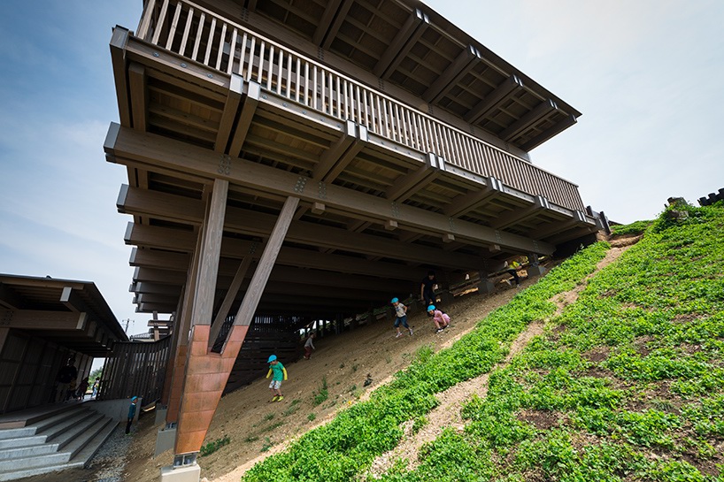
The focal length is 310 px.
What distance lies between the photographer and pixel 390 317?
16.1 metres

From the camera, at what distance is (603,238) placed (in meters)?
13.2

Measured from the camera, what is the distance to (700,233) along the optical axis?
8.68 meters

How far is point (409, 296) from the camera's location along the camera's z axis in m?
16.6

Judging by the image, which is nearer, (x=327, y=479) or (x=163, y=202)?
(x=327, y=479)

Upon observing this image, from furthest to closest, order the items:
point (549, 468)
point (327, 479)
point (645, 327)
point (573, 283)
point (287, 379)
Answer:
point (287, 379)
point (573, 283)
point (645, 327)
point (327, 479)
point (549, 468)

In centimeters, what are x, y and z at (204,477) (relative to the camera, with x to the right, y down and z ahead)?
(-266, 400, 533)

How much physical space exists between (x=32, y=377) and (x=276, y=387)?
35.3ft

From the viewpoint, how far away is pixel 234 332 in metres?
5.39

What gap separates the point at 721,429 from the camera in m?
3.03

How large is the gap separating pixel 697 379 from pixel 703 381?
0.33 feet

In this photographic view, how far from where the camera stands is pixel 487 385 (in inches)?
205

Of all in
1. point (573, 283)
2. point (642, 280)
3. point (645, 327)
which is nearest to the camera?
point (645, 327)

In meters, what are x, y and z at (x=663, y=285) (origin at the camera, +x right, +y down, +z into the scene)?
(6.41, 0.94, 6.69)

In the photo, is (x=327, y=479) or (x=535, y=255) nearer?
(x=327, y=479)

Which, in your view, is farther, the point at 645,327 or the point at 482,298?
the point at 482,298

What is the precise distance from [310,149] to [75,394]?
25012 millimetres

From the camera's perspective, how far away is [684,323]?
16.7 feet

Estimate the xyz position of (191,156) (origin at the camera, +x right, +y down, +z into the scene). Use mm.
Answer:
(-3247, -1602, 5992)

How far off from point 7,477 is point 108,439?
5975 millimetres

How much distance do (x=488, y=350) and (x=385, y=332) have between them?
6.58 meters

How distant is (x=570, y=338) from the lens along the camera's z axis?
19.1 feet

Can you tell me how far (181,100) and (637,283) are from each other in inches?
404
